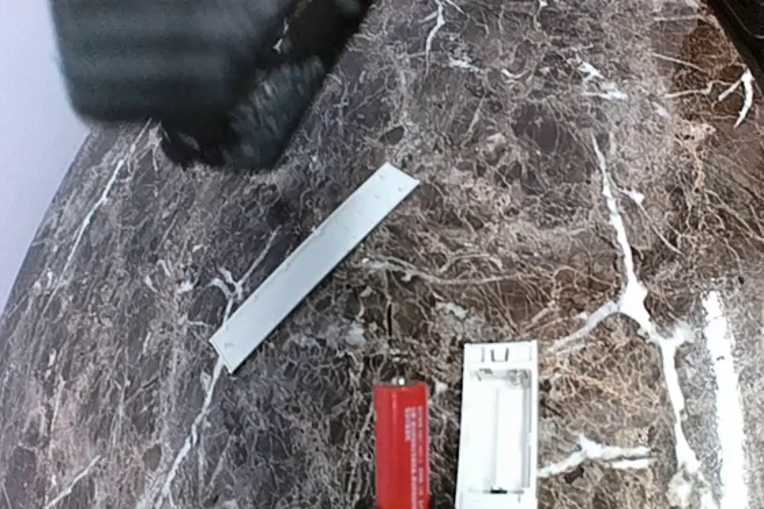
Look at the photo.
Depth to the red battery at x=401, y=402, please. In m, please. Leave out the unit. 0.082
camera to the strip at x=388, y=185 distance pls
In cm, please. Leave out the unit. 26.7
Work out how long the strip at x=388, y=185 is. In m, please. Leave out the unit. 0.149
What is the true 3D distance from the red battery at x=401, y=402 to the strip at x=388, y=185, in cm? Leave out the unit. 19.9
